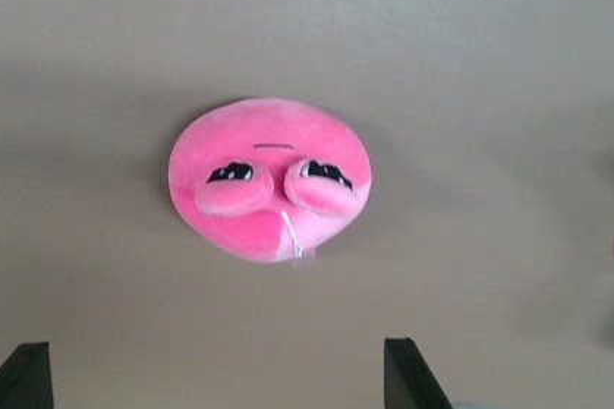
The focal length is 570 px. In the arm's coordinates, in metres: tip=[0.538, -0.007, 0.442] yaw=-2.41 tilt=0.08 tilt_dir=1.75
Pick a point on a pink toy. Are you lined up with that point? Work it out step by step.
Pink toy: pixel (270, 175)
Spot straight below the gripper: (254, 146)
Gap right in the image ≈ 0.013 m
Gap up in the image ≈ -0.016 m
Image right, in the arm's axes = (cos(yaw), sin(yaw)) = (cos(-2.41), sin(-2.41)) = (-0.744, -0.668)
Image up, in the arm's axes = (-sin(yaw), cos(yaw)) = (0.668, -0.744)
Move = gap right * image right + gap up * image up = 0.013 * (-0.744, -0.668) + (-0.016) * (0.668, -0.744) = (-0.020, 0.003) m
New position = tip + move = (0.538, -0.007) + (-0.020, 0.003) = (0.518, -0.004) m
Length of the move = sqrt((-0.020)^2 + 0.003^2) = 0.02022 m
Lined up (within 0.02 m)? 0.02022 >= 0.02, so no
